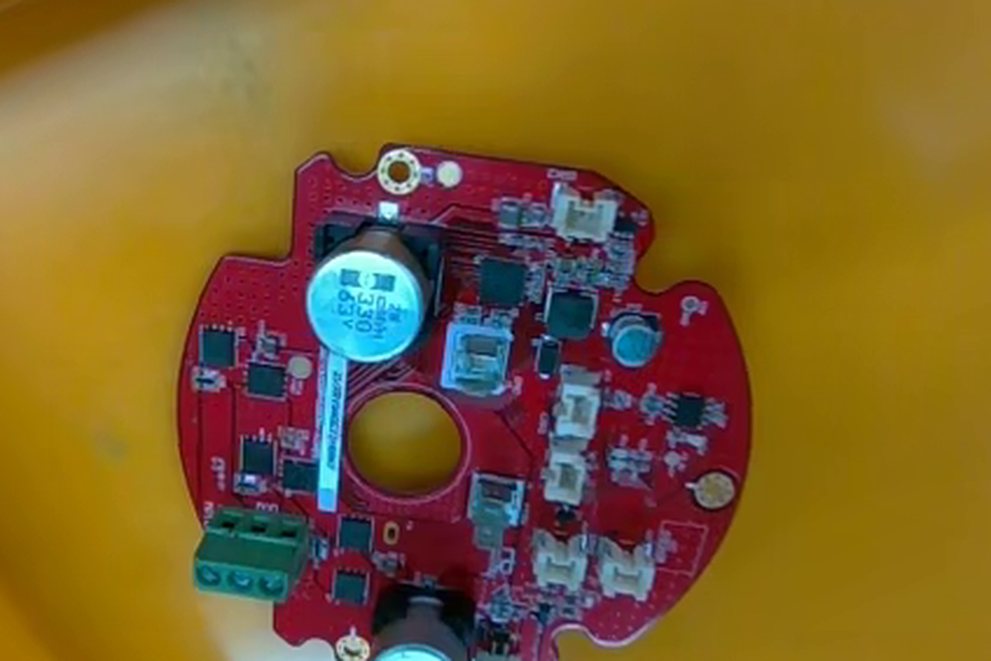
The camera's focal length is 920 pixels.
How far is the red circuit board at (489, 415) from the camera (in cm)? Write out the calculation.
Real size ~ 9.0 cm
Opposite edges: (182, 363), (747, 459)
Apparent size = sqrt((747 - 182)**2 + (459 - 363)**2) = 573 px
Distance from the camera = focal length * real size / apparent size = 920 * 9.0 / 573 = 14.5 cm
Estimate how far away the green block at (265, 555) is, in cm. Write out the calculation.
Real size ~ 1.6 cm
Opposite edges: (202, 544), (303, 562)
Apparent size = sqrt((303 - 202)**2 + (562 - 544)**2) = 103 px
Distance from the camera = focal length * real size / apparent size = 920 * 1.6 / 103 = 14.3 cm
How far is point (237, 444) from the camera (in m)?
0.150
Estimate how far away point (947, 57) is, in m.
0.133
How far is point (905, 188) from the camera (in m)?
0.142
